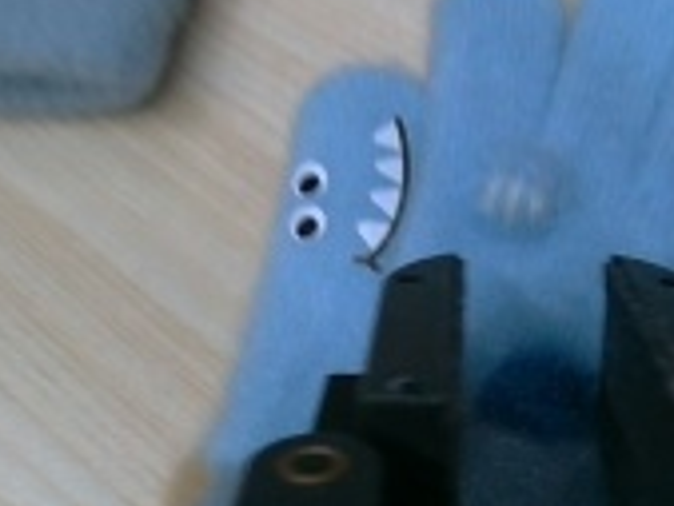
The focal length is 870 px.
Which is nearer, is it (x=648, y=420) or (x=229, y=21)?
(x=648, y=420)

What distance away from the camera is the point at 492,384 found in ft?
0.32

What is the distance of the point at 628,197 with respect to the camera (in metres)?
0.12

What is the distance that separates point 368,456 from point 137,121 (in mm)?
92

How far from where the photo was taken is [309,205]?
0.13 meters

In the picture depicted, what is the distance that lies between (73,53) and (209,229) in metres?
0.03

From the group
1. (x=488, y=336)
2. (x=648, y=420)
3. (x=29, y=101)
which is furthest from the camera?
(x=29, y=101)

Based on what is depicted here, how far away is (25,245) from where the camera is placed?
141 mm

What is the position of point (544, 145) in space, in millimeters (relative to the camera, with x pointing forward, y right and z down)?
(127, 31, -16)

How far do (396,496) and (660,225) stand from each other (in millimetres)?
62

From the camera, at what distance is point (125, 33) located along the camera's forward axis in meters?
0.13

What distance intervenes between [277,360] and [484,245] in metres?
0.03

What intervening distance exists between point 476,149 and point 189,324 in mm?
49

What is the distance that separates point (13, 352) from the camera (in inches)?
5.29

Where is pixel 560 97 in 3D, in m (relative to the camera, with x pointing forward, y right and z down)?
(0.130, 0.034, -0.024)

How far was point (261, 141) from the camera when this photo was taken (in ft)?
0.46

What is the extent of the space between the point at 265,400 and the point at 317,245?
0.080ft

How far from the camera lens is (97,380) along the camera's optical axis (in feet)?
0.43

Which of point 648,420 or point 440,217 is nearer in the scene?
point 648,420

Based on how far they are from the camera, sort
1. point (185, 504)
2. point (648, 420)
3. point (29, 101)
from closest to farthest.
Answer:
point (648, 420)
point (185, 504)
point (29, 101)

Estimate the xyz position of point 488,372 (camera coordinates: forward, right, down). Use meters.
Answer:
(0.097, 0.017, 0.014)

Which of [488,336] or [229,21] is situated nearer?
[488,336]

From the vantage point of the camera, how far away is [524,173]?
0.12 metres
